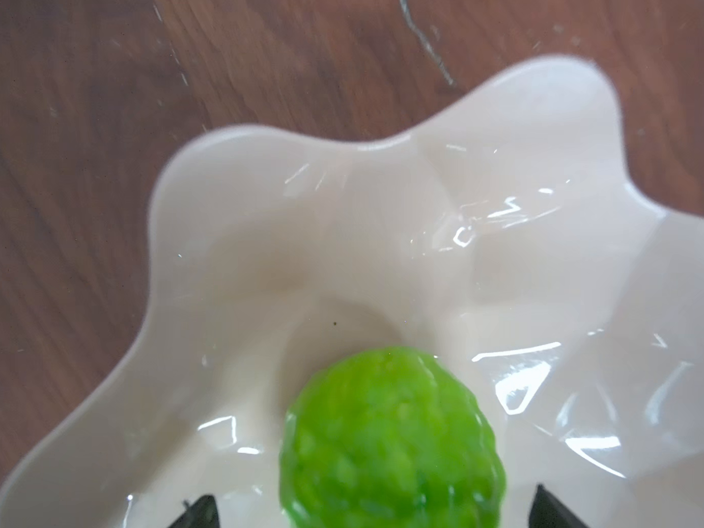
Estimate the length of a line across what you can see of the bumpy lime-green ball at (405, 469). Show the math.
True size ≈ 6.6 cm
Edge pixels: (296, 527), (489, 425)
Apparent size = √((489 − 296)² + (527 − 425)²) = 218 px
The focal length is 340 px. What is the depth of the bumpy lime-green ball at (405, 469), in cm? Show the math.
Depth = focal length × true size ÷ apparent size = 340 × 6.6 ÷ 218 = 10.3 cm
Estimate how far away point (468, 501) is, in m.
0.097
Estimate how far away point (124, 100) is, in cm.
14.4
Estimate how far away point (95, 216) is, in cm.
14.6
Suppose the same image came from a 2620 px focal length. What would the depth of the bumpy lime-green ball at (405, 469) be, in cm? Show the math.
Depth = focal length × true size ÷ apparent size = 2620 × 6.6 ÷ 218 = 79.3 cm
